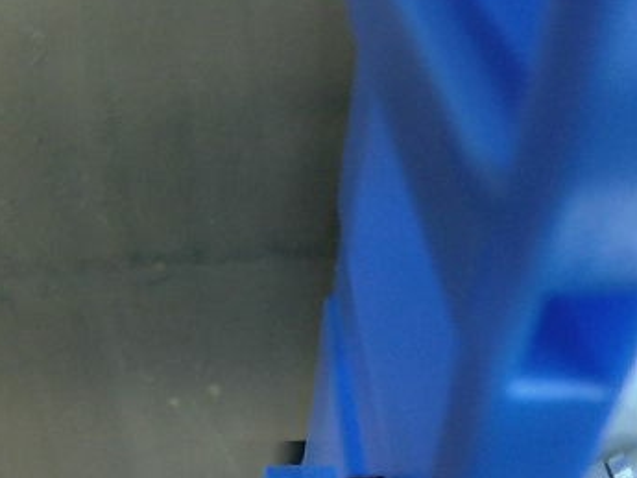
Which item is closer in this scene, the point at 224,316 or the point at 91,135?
the point at 91,135

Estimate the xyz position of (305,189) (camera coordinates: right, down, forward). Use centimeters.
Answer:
(-0.4, -1.4, 24.8)

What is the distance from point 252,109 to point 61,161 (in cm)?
5.5

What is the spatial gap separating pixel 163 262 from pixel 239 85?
61 millimetres

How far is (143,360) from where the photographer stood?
276mm

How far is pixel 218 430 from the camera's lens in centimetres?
29.4

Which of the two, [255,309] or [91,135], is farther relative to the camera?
[255,309]

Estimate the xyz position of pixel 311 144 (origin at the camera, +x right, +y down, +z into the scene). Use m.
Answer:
(-0.002, -0.026, 0.241)

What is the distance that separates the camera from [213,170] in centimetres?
24.3

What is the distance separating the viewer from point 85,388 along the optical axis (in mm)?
280

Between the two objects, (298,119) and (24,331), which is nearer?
(298,119)

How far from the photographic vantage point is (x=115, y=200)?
0.246m

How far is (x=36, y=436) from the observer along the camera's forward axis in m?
0.289

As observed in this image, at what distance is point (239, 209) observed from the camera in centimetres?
25.0

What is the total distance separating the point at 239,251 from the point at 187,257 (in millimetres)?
16

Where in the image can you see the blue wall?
(538,274)

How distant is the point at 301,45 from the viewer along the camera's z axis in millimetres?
226

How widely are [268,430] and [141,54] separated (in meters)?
0.138
